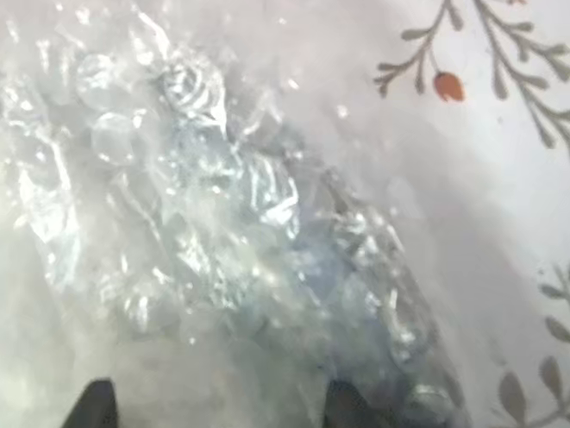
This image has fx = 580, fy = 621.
For this image, is the spot at pixel (44,256) less than 30cm away from the camera?
Answer: Yes
Roughly how far is the spot at pixel (443,124) from the spot at pixel (44,256) in the actual scene in cm? Reply in plain English.
Answer: Straight-line distance, the spot at pixel (443,124) to the spot at pixel (44,256): 8.5cm.
What's the camera depth reading for the spot at pixel (321,419) in cm? Answer in a sentence.
Answer: Relative to the camera, the spot at pixel (321,419) sits at a depth of 11.1cm.
Could you estimate how far the spot at pixel (65,217) is from the camera in cm? Answer in a sentence.
Answer: The photo places the spot at pixel (65,217) at a depth of 12.0cm.
How far does the spot at pixel (8,378) lie from the point of view of this shot in cm? Answer in a sentence.
Answer: The camera sees the spot at pixel (8,378) at a depth of 11.8cm.
Find the distance between the spot at pixel (548,354) and the camera. Report lengths in cm. Answer in a sentence.
Answer: Along the camera's viewing axis, the spot at pixel (548,354) is 11.1cm out.
what is distance of the spot at pixel (443,124) to the camera
Report lengths in cm. Answer in a sentence.
Answer: Measured from the camera, the spot at pixel (443,124) is 11.8cm away.
